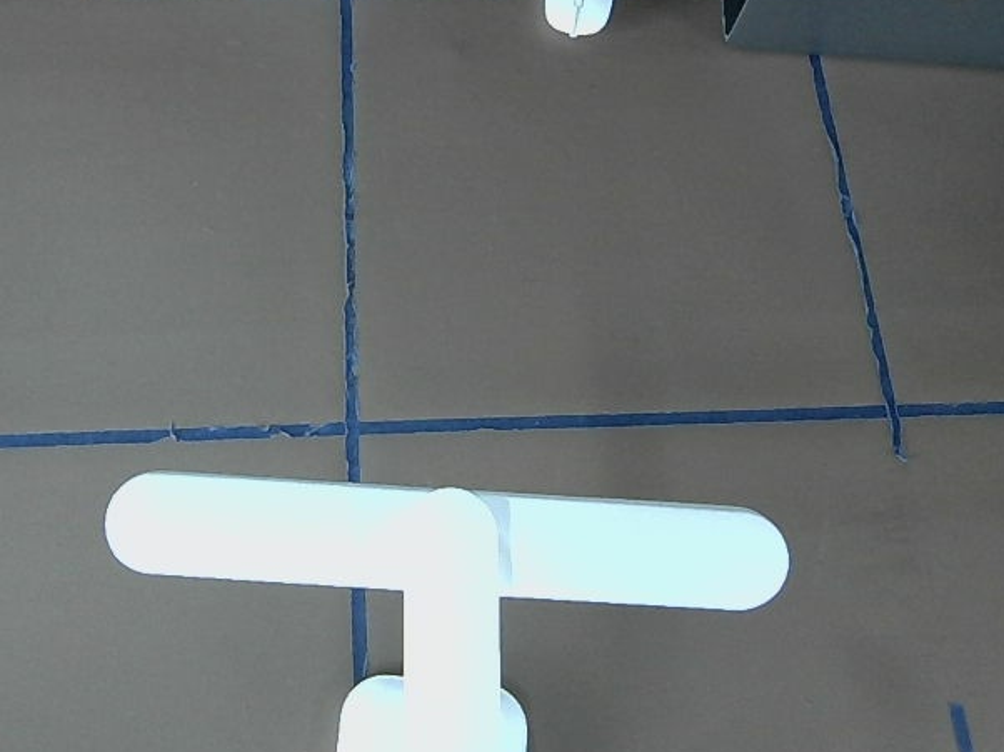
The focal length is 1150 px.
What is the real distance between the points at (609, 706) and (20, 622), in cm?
39.8
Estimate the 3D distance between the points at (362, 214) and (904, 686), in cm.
51.5
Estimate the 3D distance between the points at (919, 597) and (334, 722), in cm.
41.6
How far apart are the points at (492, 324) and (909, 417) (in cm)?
31.8
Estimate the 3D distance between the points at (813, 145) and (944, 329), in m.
0.182
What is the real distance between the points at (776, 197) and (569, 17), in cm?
22.8
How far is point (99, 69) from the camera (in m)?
0.956
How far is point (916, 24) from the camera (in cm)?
92.1
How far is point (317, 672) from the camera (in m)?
0.766
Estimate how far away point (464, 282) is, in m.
0.889
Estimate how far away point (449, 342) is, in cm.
86.5
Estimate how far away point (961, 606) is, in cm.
80.5
